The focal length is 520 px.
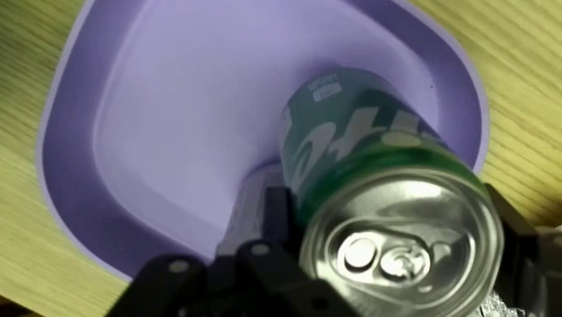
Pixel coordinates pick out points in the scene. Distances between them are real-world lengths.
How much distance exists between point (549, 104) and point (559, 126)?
13 millimetres

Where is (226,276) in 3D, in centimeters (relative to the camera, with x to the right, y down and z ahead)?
(-1.2, 2.7, 11.9)

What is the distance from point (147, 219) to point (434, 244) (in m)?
0.18

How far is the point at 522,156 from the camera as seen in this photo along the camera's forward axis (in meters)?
0.26

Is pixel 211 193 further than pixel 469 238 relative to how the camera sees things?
Yes

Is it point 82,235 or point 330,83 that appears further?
point 82,235

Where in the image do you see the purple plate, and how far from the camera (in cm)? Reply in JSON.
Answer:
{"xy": [179, 92], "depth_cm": 25.2}

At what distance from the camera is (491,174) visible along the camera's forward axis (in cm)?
26.0

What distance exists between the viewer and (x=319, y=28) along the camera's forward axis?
23.3 cm

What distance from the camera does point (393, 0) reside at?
0.20 m

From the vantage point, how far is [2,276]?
30.9cm

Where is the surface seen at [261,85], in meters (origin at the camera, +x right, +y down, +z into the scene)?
(-0.009, -0.035, 0.247)

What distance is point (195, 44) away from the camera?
24.2 cm

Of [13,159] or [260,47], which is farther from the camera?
[13,159]

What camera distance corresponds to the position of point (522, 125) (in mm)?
249

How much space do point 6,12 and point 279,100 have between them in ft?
0.44

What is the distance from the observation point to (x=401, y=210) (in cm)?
13.5

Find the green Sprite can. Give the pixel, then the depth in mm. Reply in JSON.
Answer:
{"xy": [375, 157], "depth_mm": 137}

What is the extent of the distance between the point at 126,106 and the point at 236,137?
0.185ft
